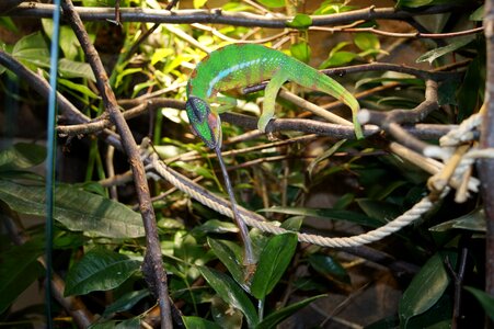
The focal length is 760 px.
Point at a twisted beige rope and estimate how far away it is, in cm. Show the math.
Pixel: (272, 226)
Edge pixels: (147, 167), (418, 217)
Apparent size = √((418 - 147)² + (217 - 167)²) = 276 px
Actual size ≈ 25.0 cm
Depth = focal length · actual size / apparent size = 760 · 25.0 / 276 = 68.8 cm
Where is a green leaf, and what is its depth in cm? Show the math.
Pixel: (326, 215)
Edge pixels: (260, 210), (381, 223)
Apparent size = √((381 - 260)² + (223 - 210)²) = 122 px
Actual size ≈ 12.2 cm
Depth = focal length · actual size / apparent size = 760 · 12.2 / 122 = 76.0 cm
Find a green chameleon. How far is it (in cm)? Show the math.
Pixel: (245, 75)
Edge pixels: (215, 149), (280, 53)
Apparent size = √((280 - 215)² + (149 - 53)²) = 116 px
Actual size ≈ 9.7 cm
Depth = focal length · actual size / apparent size = 760 · 9.7 / 116 = 63.6 cm
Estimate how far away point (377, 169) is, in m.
0.904
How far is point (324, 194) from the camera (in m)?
1.004
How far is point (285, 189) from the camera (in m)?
0.941
